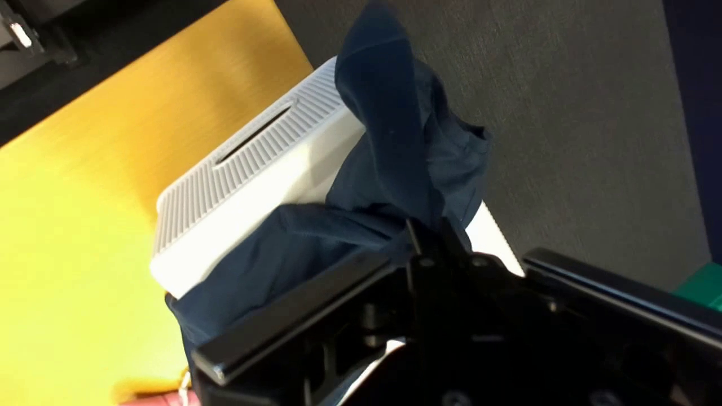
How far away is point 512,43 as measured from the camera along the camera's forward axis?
1.40 m

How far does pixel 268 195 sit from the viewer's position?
1.124ft

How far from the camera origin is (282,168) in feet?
1.11

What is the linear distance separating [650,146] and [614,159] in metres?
0.19

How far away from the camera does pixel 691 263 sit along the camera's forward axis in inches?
82.97

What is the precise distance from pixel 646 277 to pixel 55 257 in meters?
2.36

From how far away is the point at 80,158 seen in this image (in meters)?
0.44

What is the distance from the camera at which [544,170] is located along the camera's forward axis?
1611 mm

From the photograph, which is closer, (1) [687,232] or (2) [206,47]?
(2) [206,47]

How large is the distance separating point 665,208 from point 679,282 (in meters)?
0.49

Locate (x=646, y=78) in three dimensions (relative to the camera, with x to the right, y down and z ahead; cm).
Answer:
(112.4, -49.4, 163.2)

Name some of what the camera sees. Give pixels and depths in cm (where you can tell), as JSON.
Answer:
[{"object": "white box", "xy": [242, 169], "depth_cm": 36.7}, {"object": "navy cloth", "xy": [388, 123]}]

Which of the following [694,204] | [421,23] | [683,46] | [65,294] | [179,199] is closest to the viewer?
[179,199]

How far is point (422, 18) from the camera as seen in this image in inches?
50.08

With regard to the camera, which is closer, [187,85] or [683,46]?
[187,85]

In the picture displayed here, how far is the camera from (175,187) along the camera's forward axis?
459mm

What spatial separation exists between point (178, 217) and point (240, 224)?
0.07m

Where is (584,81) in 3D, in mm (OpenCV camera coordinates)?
(837, -458, 1549)
